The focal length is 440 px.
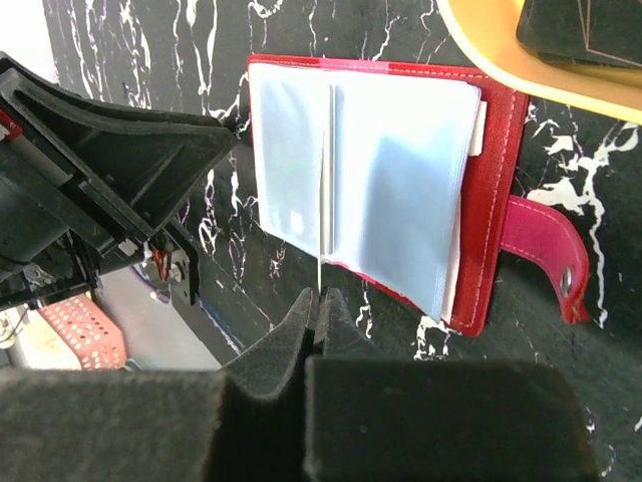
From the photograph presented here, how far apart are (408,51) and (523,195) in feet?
0.233

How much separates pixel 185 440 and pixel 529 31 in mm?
124

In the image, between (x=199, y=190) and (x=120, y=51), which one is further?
(x=120, y=51)

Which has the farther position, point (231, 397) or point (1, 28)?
point (1, 28)

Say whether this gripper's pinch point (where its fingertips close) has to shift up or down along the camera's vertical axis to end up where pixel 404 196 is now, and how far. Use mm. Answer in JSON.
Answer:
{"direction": "up", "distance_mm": 38}

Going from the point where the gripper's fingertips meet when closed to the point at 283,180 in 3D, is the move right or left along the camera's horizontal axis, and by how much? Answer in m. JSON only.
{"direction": "left", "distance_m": 0.021}

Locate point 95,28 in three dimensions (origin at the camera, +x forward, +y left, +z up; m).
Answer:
(0.416, 0.210, 0.198)

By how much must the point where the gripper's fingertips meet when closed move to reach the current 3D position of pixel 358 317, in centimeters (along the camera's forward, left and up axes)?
(9.5, -2.2, -2.4)

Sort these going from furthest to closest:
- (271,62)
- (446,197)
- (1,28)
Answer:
(1,28) > (271,62) > (446,197)

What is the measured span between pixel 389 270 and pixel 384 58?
3.68 inches

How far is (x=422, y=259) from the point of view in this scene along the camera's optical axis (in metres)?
0.188

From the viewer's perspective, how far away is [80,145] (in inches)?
8.55

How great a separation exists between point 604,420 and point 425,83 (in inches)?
5.53

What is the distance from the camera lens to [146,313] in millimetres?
600

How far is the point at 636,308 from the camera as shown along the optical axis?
0.133 meters

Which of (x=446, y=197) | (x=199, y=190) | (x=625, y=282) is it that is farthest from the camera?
(x=199, y=190)

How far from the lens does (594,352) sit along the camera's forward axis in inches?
5.81

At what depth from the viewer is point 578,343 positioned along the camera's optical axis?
15.1 centimetres

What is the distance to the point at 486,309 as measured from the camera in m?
0.175

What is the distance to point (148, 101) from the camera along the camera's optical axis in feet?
1.226

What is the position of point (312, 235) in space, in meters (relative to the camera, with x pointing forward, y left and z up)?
(0.241, 0.004, 0.003)

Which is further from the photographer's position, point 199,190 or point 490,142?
point 199,190

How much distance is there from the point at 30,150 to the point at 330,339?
0.615 ft

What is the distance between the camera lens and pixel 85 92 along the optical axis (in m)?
0.497

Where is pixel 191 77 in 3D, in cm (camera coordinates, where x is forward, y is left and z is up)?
(30.7, 9.0, 11.3)

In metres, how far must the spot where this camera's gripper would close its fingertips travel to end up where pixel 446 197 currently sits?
0.065

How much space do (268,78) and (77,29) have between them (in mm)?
337
